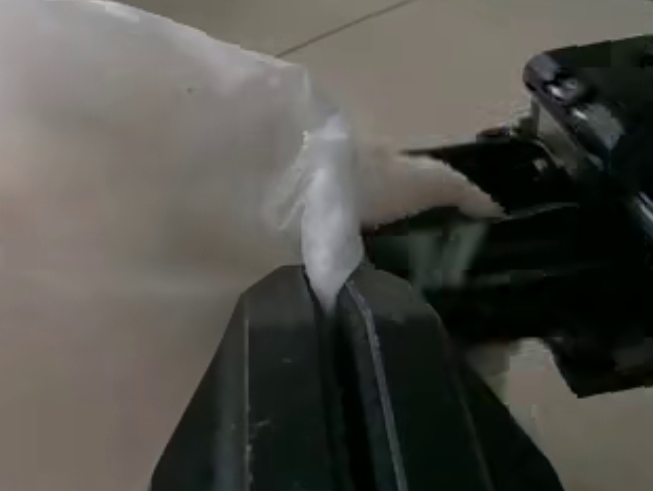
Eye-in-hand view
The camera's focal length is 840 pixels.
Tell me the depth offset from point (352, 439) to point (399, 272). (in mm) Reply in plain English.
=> Subtracting the depth of point (352, 439) from that of point (399, 272) gives 56 millimeters.
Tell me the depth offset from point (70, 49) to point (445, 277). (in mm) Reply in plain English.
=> Subtracting the depth of point (70, 49) from that of point (445, 277) gives 23 millimeters.
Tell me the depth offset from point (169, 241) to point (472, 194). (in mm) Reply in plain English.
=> Subtracting the depth of point (169, 241) from that of point (472, 194) gives 28 millimeters.
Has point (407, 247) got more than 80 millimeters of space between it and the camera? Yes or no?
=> yes
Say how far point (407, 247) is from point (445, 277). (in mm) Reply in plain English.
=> The direct distance between point (407, 247) and point (445, 277) works out to 8 millimeters.
